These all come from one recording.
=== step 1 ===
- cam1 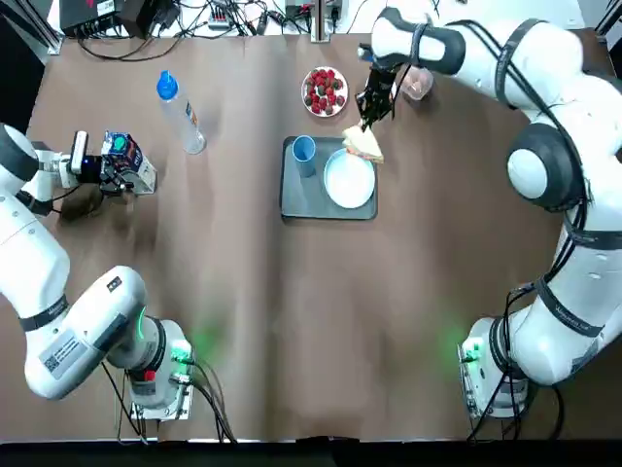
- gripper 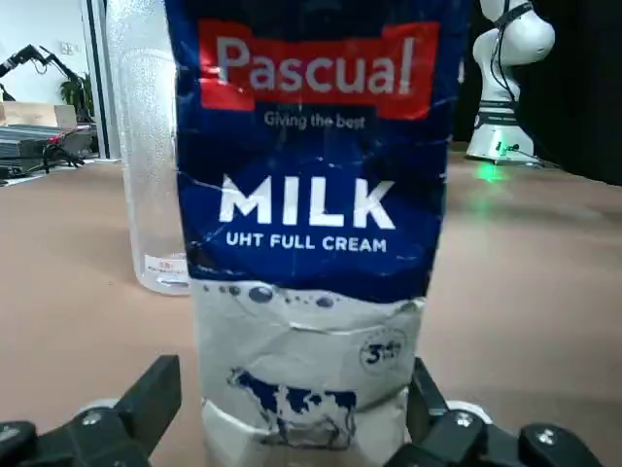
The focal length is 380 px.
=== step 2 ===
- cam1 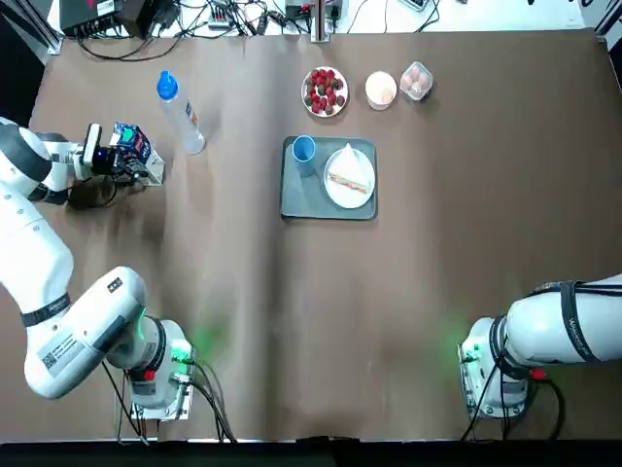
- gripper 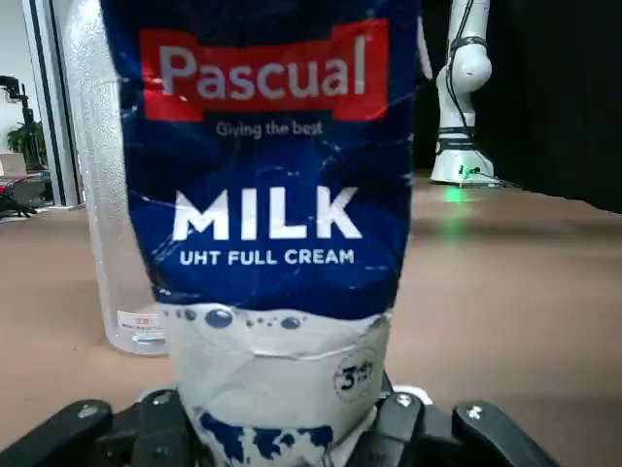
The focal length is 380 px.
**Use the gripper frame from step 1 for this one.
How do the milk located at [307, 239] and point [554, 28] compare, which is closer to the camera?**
The milk located at [307, 239]

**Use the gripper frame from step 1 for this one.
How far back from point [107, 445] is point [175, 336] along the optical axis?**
174 mm

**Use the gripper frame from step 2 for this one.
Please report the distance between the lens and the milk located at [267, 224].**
74 mm

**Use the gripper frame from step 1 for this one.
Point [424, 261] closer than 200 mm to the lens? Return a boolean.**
True

